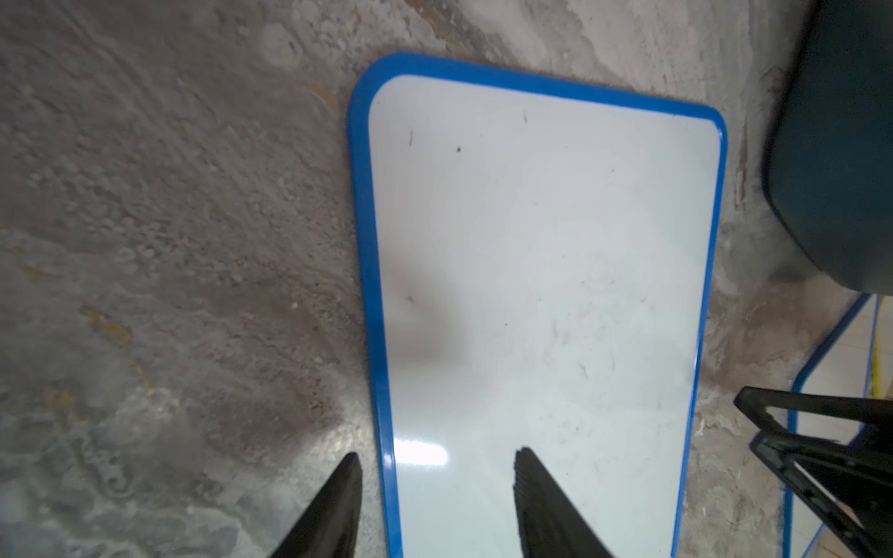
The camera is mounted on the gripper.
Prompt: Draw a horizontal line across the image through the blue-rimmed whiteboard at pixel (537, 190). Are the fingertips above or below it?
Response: below

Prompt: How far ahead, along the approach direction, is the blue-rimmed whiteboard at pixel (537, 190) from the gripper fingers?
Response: 2.7 in

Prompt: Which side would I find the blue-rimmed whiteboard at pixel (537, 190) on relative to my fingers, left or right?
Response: right

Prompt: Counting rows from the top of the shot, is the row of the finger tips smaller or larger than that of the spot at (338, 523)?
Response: smaller

